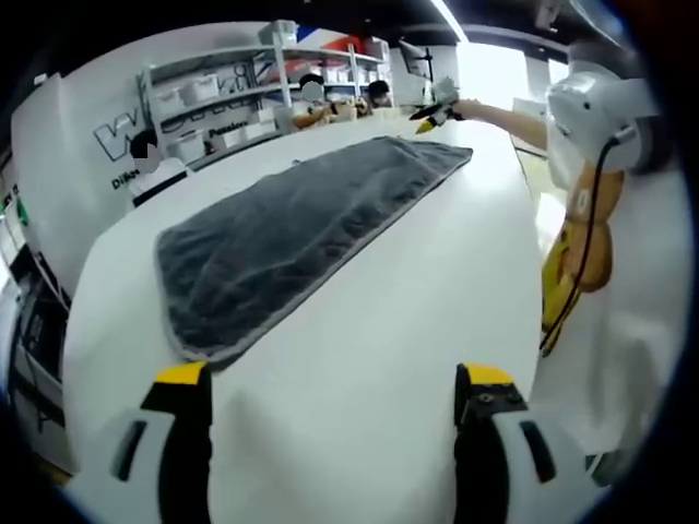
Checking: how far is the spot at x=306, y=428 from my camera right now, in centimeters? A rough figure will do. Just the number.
11
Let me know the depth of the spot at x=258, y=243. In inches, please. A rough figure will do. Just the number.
9
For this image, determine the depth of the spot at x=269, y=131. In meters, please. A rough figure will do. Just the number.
2.21
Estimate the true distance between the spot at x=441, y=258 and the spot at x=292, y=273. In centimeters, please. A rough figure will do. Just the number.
14
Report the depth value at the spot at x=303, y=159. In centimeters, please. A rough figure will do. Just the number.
58
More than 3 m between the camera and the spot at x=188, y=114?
No
